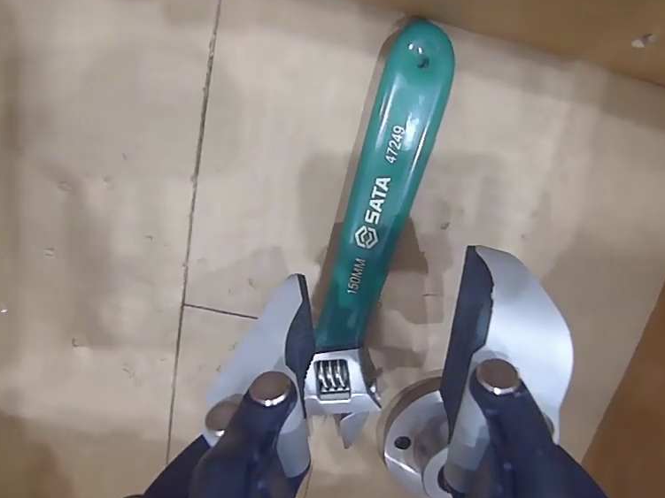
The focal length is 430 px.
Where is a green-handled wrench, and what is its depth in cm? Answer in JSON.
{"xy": [418, 72], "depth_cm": 12.3}
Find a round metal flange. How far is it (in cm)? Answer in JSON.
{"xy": [414, 429], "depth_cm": 16.0}
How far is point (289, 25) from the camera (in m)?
0.123
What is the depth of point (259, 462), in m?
0.074
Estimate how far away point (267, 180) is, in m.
0.136
